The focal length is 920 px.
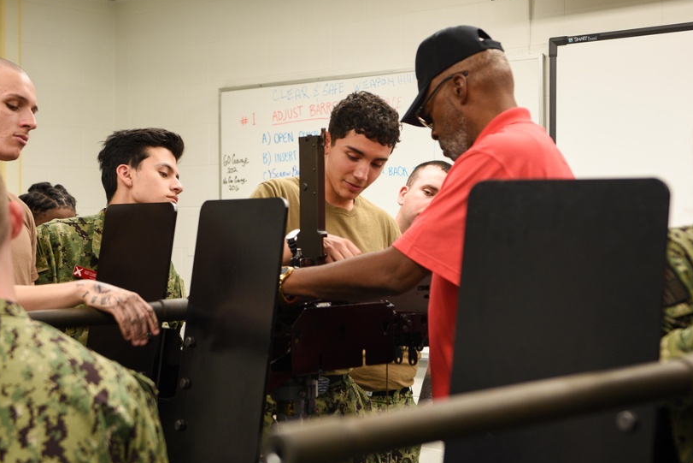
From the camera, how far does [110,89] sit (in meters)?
5.89

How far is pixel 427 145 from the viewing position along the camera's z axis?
4.58 metres

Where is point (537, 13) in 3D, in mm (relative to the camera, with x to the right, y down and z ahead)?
(888, -1012, 4281)

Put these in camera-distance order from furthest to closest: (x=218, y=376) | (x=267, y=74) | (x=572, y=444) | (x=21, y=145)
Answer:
(x=267, y=74)
(x=21, y=145)
(x=218, y=376)
(x=572, y=444)

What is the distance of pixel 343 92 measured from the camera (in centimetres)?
486

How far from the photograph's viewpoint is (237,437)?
1544 millimetres

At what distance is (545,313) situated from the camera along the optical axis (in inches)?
45.8

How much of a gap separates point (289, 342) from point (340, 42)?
11.2 feet

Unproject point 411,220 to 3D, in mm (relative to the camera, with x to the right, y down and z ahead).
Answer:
(228, -39, 3238)

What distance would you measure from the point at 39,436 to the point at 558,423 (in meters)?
0.64

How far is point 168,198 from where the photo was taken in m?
2.86

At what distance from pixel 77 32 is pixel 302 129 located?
1733 millimetres

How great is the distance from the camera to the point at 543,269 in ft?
3.86

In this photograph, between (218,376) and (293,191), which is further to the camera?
(293,191)

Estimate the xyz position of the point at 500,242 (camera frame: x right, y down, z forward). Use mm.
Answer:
(206, 15, 1234)

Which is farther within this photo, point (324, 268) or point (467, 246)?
point (324, 268)

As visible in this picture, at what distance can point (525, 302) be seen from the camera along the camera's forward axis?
3.91 ft

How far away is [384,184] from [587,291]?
3633mm

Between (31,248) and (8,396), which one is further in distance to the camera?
(31,248)

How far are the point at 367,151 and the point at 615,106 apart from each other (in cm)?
194

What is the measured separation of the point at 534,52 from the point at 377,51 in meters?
0.89

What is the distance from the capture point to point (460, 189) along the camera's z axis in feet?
5.46

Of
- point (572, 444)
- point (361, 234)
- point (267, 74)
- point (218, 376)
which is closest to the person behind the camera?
point (572, 444)
